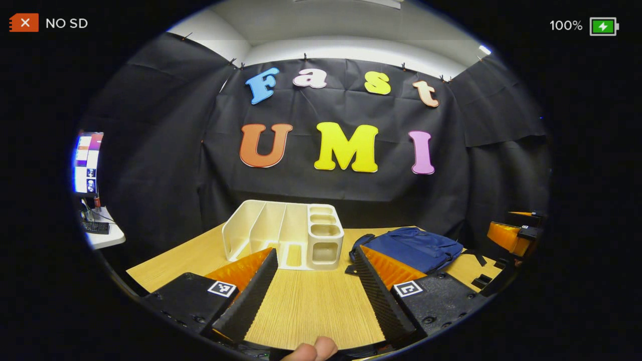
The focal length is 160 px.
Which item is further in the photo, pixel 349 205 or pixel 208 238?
pixel 349 205

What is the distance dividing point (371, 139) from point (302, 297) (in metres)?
0.806

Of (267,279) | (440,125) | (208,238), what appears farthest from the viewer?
(440,125)

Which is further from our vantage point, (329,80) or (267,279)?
(329,80)

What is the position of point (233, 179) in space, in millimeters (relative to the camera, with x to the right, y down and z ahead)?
(-453, -22, 762)

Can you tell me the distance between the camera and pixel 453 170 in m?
0.641

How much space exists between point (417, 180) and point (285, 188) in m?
0.672

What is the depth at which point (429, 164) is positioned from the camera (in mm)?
699

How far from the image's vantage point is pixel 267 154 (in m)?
0.784

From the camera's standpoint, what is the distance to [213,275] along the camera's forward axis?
0.066 meters

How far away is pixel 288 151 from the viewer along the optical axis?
78.4 centimetres

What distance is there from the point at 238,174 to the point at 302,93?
24.45 inches

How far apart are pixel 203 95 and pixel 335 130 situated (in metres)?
0.911

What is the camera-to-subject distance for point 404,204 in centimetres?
71.5

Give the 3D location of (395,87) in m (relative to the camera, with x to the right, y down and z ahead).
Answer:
(0.482, -0.686, 0.769)

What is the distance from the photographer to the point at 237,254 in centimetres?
40.8

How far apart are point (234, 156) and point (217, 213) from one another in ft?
1.247

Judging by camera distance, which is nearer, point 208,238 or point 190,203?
point 208,238

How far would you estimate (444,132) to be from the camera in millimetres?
680

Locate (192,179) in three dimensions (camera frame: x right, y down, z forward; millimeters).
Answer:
(-756, -24, 737)

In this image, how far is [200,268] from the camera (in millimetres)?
281

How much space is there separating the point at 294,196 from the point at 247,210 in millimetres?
291

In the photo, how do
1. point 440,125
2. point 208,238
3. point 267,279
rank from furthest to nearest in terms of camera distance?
point 440,125
point 208,238
point 267,279
